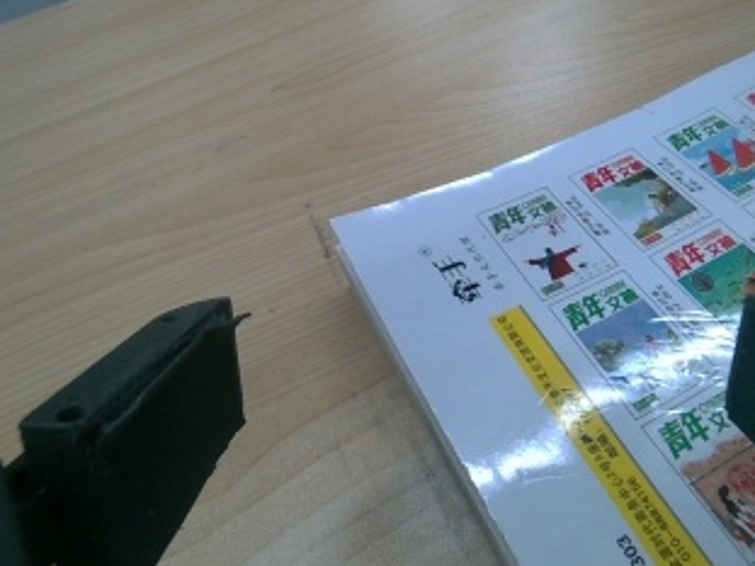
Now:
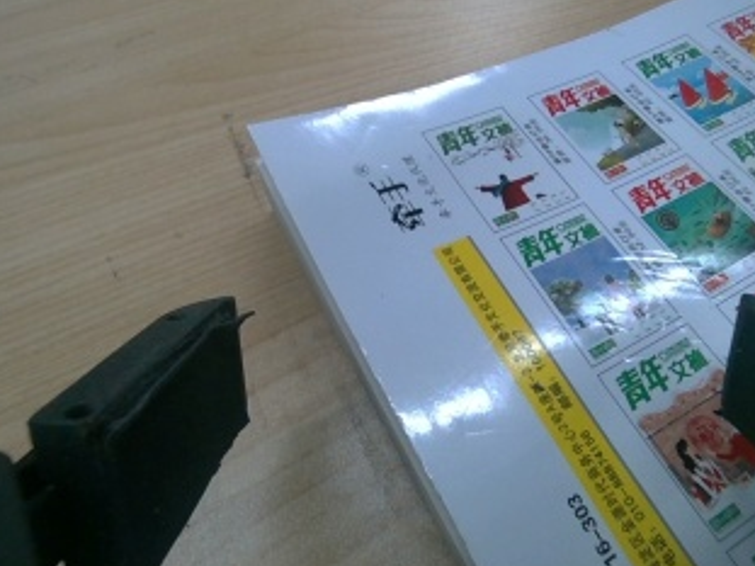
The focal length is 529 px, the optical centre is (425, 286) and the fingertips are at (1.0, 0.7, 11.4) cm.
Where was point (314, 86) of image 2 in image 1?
[380, 174]
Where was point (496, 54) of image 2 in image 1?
[539, 136]
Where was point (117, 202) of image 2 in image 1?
[221, 284]
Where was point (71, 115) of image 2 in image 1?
[183, 212]
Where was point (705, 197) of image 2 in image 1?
[737, 259]
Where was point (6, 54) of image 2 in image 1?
[132, 165]
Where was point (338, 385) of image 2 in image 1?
[411, 438]
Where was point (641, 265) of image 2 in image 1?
[679, 324]
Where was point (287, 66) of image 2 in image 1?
[357, 159]
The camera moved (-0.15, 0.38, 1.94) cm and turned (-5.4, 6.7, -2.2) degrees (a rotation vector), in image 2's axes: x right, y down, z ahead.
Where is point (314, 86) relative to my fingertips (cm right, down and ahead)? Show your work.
In image 1: (380, 174)
Lens distortion: small
Corrected for the turn = (380, 174) rotated by (5.4, -6.7, 2.2) degrees = (320, 115)
Shift in y = 115 - 86 = 29 px
Pixels from centre = 115 - 286 = -171 px
Depth = (focal length * move down - pixels from centre * move ahead) / shift = (529 * 0.38 - (-171) * 1.94) / 29 = (201.02 - (-331.74)) / 29 = 532.76 / 29 = 18.4 cm
Right of the camera = (x - centre x) * depth / focal length = (314 - 425) * 18.4 / 529 = -3.9 cm
Down from the camera = (y - centre y) * depth / focal length = (86 - 286) * 18.4 / 529 = -7.0 cm
From the fingertips = (right, down, depth) - fingertips = (-3.9, -7.0, 18.4) - (1.0, 0.7, 11.4) = (-4.9, -7.7, 7.0) cm
If I closed now, would that point be between the fingertips? no
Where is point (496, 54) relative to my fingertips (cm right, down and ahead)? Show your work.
In image 1: (539, 136)
Lens distortion: small
Corrected for the turn = (539, 136) rotated by (5.4, -6.7, 2.2) degrees = (485, 87)
Shift in y = 87 - 54 = 33 px
Pixels from centre = 87 - 286 = -199 px
Depth = (focal length * move down - pixels from centre * move ahead) / shift = (529 * 0.38 - (-199) * 1.94) / 33 = (201.02 - (-386.06)) / 33 = 587.08 / 33 = 17.8 cm
Right of the camera = (x - centre x) * depth / focal length = (496 - 425) * 17.8 / 529 = 2.4 cm
Down from the camera = (y - centre y) * depth / focal length = (54 - 286) * 17.8 / 529 = -7.8 cm
From the fingertips = (right, down, depth) - fingertips = (2.4, -7.8, 17.8) - (1.0, 0.7, 11.4) = (1.4, -8.5, 6.4) cm
If I closed now, would that point be between the fingertips? no
